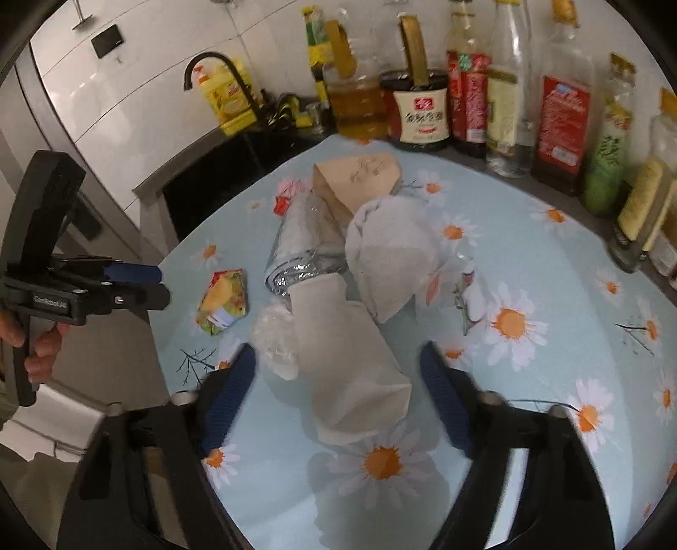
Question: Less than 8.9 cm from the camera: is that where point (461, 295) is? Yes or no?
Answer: no

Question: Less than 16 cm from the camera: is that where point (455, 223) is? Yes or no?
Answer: no

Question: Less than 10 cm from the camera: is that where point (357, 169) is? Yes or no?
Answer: no

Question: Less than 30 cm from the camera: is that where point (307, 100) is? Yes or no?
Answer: no

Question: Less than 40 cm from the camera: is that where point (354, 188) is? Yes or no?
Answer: yes

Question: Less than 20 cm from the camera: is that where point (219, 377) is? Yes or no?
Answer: yes

